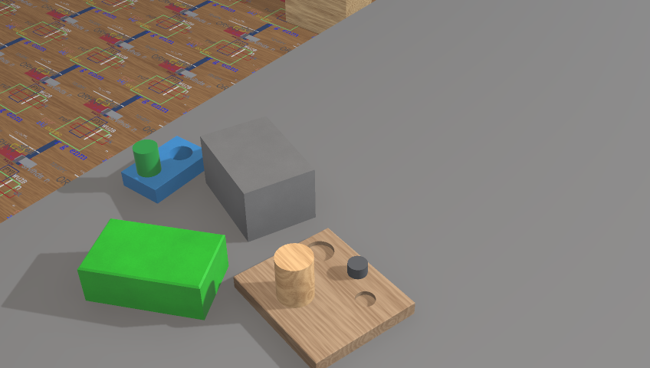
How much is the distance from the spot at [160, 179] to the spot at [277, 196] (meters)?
0.111 meters.
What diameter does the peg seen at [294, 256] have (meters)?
0.027 meters.
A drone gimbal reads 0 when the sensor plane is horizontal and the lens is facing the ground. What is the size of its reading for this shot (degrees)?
52 degrees.
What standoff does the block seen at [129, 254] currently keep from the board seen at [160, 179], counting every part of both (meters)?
0.058 meters.
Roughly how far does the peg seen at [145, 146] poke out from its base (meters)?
0.024 meters.
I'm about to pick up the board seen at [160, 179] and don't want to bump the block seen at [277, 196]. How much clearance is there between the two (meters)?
0.012 meters.
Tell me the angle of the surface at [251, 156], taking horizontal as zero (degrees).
0 degrees.
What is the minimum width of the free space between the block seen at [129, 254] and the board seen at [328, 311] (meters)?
0.010 meters.
